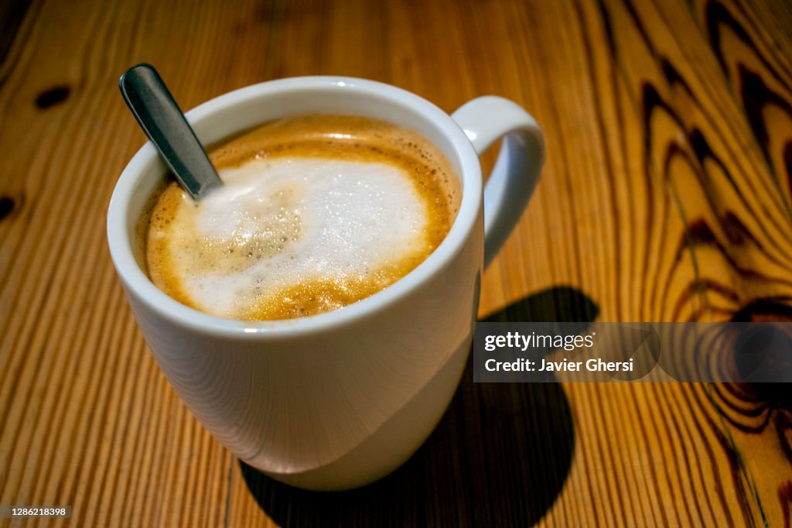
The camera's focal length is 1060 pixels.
At what distance from the camera does the white ceramic mug appear in cm? Just the number.
=> 21.5
The length of the mug rim is what in cm? Just the number.
=> 8.0
How wide do my fingers need to spread to hold the white ceramic mug in cm? Just the number.
=> 8.6
Compute the real length of the coffee crema. (in cm) Just the number.
=> 7.6
Do you think the mug rim or the mug handle at (507,163) is closer to the camera?
=> mug rim
